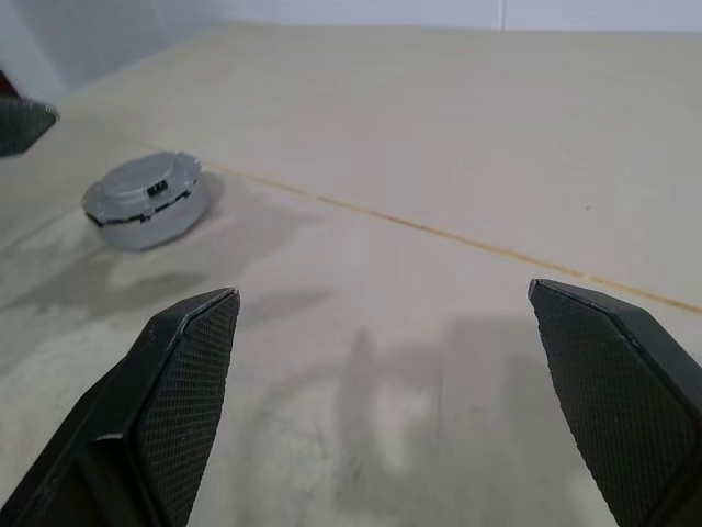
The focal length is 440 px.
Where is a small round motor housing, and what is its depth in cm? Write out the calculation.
Location: (147, 200)
Edge pixels: (92, 221), (200, 182)
Apparent size = √((200 − 92)² + (221 − 182)²) = 115 px
Actual size ≈ 8.0 cm
Depth = focal length × actual size ÷ apparent size = 440 × 8.0 ÷ 115 = 30.6 cm
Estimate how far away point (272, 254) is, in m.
0.296
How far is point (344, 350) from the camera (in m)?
0.227
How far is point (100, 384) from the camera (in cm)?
6.5
